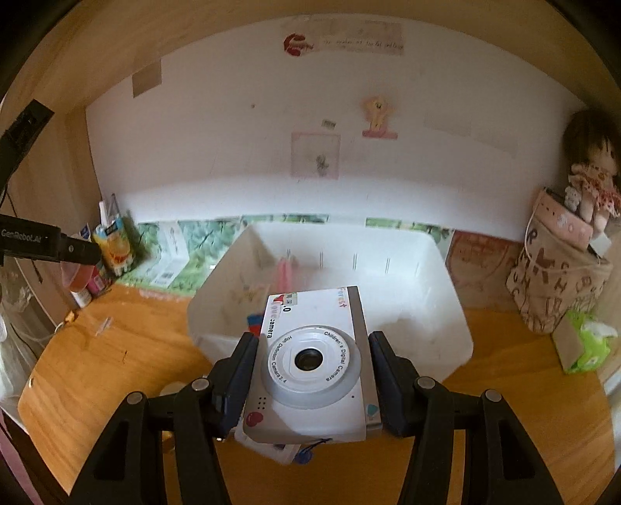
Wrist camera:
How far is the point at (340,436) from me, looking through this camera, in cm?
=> Its depth is about 7.7 cm.
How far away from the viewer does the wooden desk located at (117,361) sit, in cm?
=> It's roughly 26.7 cm from the lens.
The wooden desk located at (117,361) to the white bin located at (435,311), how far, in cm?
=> They're about 49.4 cm apart.
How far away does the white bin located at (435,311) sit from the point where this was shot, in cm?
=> About 30.2 cm.
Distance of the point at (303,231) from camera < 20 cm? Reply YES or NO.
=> NO
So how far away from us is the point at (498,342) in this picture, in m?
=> Estimated at 0.282 m.
